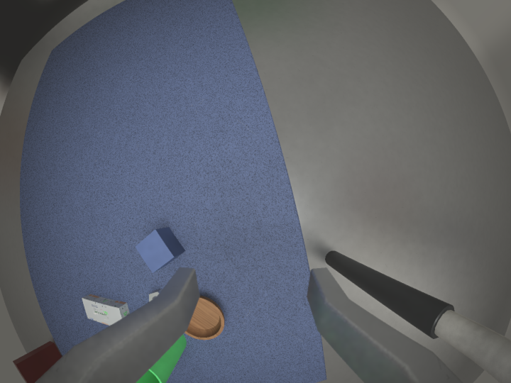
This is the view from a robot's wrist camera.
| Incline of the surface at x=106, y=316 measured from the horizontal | 0 degrees |
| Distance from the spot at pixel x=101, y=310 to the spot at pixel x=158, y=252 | 8 in |
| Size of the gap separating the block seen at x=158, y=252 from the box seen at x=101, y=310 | 5 in |
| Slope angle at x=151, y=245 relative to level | 0 degrees |
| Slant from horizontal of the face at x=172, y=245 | 90 degrees |
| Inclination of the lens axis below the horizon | 84 degrees |
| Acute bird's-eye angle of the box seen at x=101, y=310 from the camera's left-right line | 5 degrees |
